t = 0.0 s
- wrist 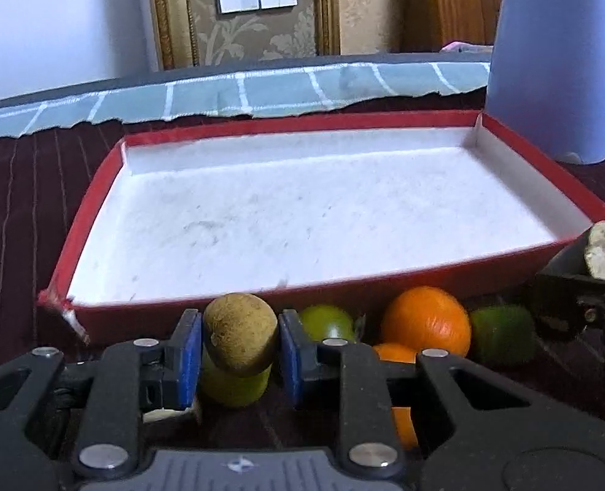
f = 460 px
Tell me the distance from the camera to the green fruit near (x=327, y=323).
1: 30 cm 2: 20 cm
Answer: 2: 20 cm
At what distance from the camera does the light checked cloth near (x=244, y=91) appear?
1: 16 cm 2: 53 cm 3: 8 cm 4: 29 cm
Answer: 2: 53 cm
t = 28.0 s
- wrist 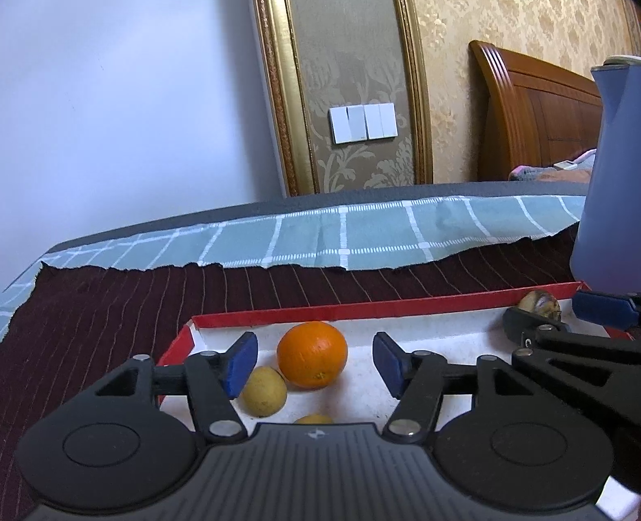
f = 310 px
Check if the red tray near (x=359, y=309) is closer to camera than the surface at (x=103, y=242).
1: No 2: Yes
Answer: 2: Yes
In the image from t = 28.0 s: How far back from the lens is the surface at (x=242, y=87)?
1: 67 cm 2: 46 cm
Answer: 1: 67 cm
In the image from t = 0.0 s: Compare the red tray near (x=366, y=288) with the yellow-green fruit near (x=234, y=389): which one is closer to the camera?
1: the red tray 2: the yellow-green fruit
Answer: 2: the yellow-green fruit
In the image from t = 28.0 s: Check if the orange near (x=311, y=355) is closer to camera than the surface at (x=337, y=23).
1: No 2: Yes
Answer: 2: Yes
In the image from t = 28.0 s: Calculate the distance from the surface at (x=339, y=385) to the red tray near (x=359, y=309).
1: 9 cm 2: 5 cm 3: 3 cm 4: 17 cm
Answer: 2: 5 cm
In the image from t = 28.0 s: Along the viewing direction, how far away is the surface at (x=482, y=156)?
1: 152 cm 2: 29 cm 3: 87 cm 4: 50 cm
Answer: 3: 87 cm
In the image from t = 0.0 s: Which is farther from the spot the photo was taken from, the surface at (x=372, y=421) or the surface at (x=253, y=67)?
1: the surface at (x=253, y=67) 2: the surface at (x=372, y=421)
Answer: 1: the surface at (x=253, y=67)
